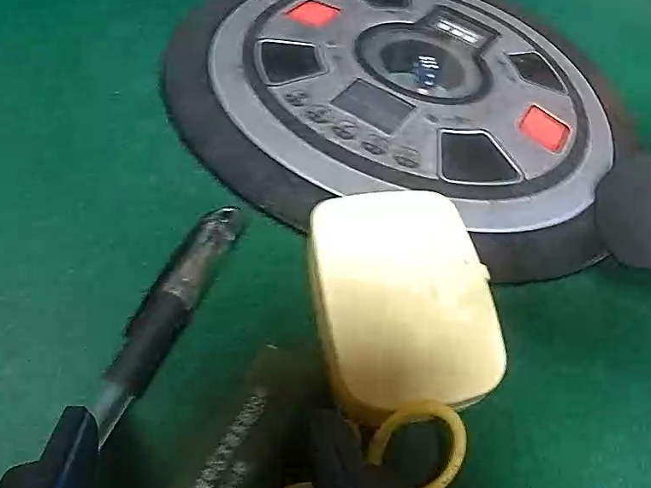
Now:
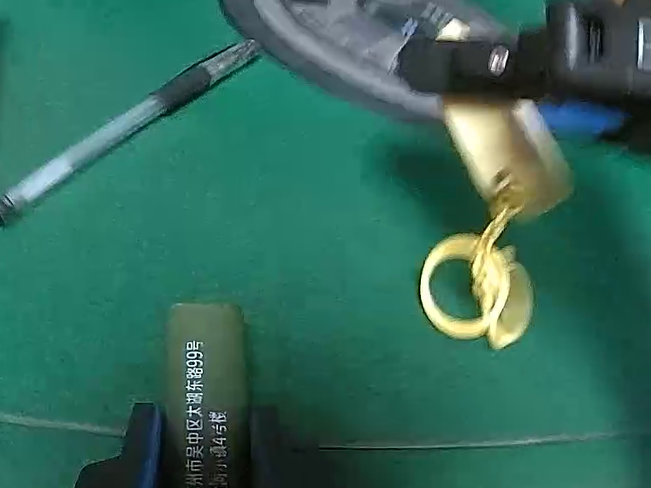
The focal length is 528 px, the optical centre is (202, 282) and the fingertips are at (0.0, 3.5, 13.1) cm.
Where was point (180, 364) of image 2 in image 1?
out of view
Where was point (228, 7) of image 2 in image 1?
[183, 121]
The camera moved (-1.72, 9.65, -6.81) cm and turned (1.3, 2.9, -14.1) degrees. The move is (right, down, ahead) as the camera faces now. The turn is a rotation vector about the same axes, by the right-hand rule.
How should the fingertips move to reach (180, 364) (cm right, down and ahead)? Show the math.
In image 1: out of view, so can't triangulate
Estimated depth ≈ 12.9 cm
Right of the camera = (x − centre x) × depth ÷ focal length = (180 − 202) × 12.9 ÷ 528 = -0.5 cm
Down from the camera = (y − centre y) × depth ÷ focal length = (364 − 282) × 12.9 ÷ 528 = 2.0 cm
Offset = (right, down, depth) − fingertips = (-0.5, 2.0, 12.9) − (0.0, 3.5, 13.1) = (-0.5, -1.5, -0.2) cm
Is that point where the fingertips would close? maybe
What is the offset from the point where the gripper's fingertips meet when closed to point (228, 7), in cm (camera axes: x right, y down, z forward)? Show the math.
In image 1: (183, 121)
Lens distortion: too large to triangulate
Estimated depth ≈ 26.7 cm
Right of the camera ≈ 1.5 cm
Down from the camera ≈ -15.4 cm
Offset = (right, down, depth) − fingertips = (1.5, -15.4, 26.7) − (0.0, 3.5, 13.1) = (1.5, -18.9, 13.6) cm
Is that point where the fingertips would close? no
